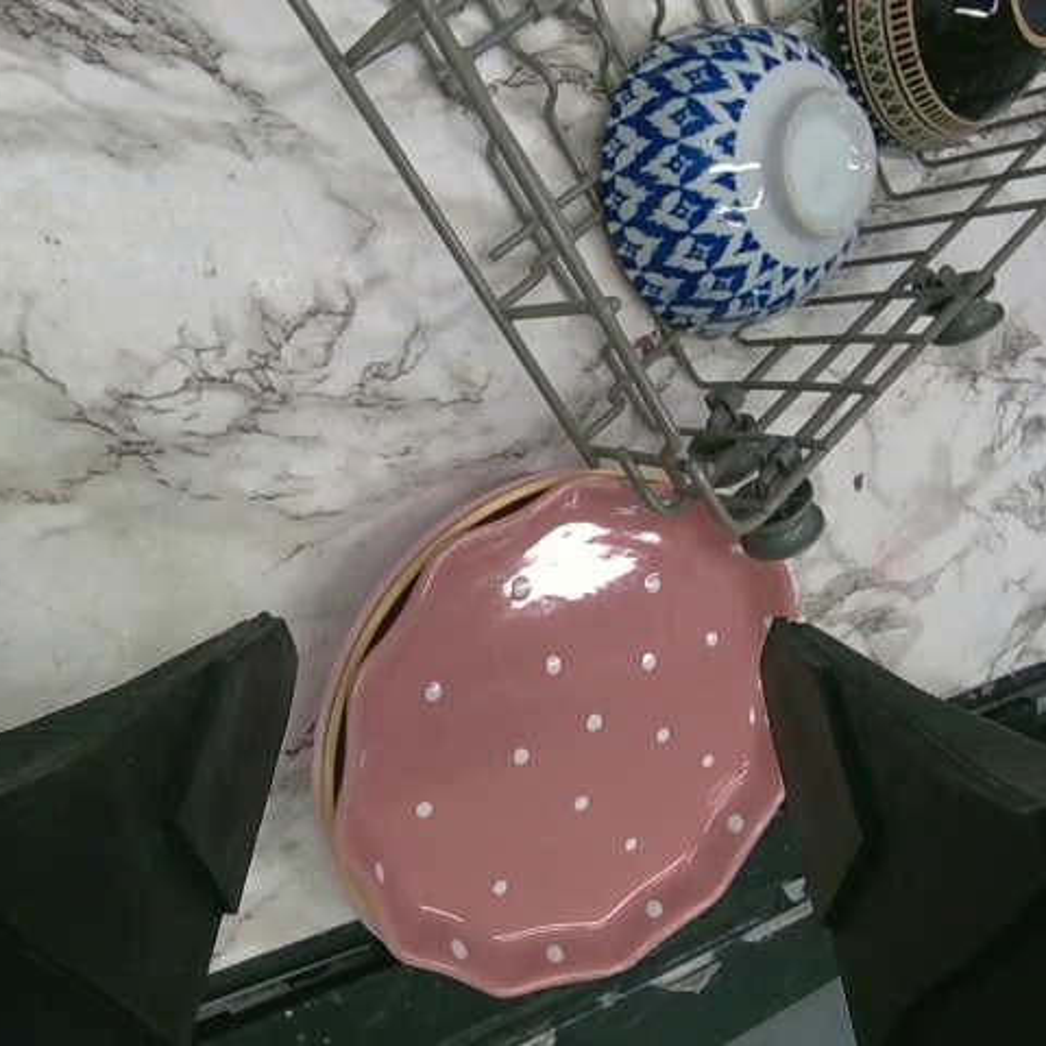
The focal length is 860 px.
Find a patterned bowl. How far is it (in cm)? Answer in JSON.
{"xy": [739, 157], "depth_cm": 28.8}
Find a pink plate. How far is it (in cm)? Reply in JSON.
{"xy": [561, 785], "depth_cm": 32.2}
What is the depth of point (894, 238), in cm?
41.7
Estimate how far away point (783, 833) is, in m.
0.45
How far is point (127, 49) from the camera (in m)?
0.24
